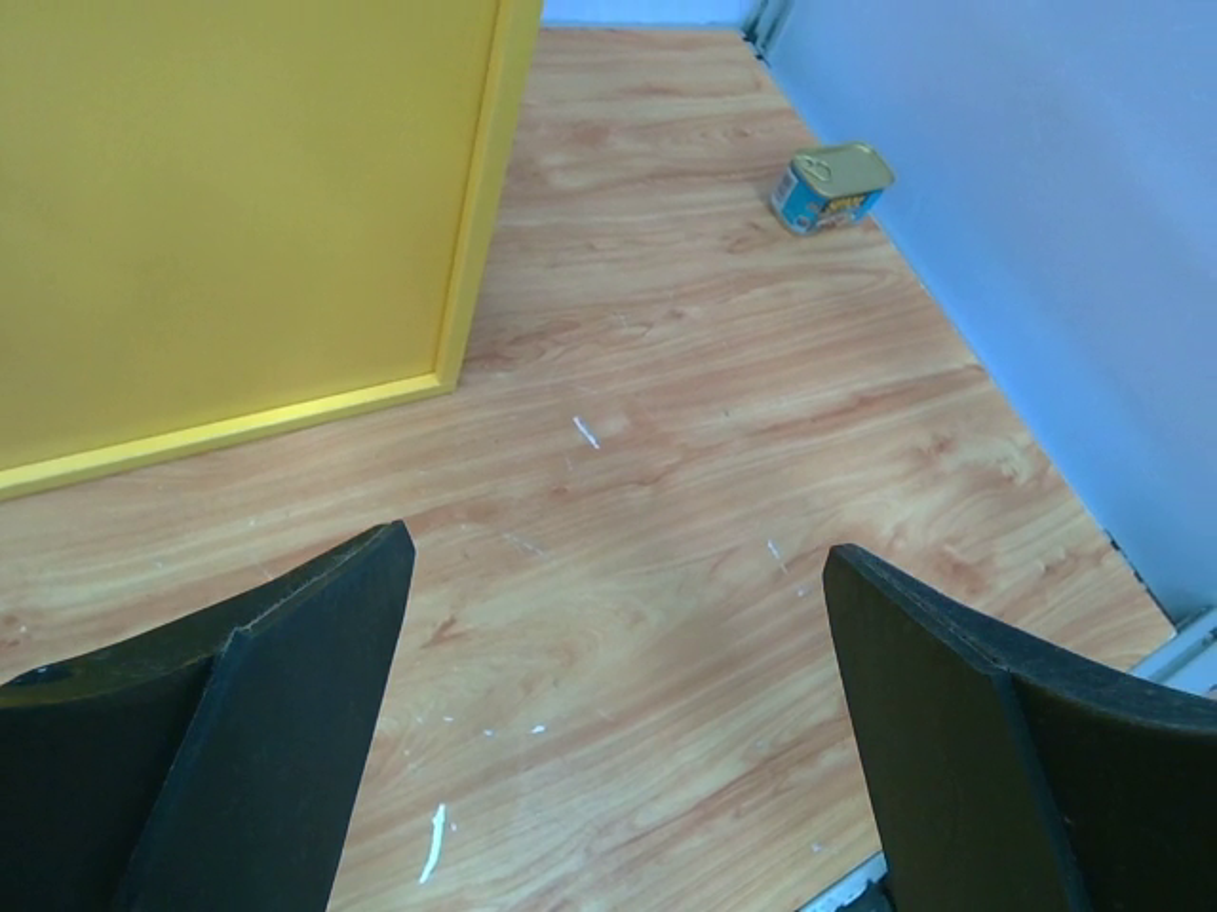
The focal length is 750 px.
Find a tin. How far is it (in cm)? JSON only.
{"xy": [830, 185], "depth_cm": 61.9}
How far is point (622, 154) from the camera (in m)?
0.631
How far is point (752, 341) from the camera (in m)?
0.571
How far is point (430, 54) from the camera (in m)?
0.266
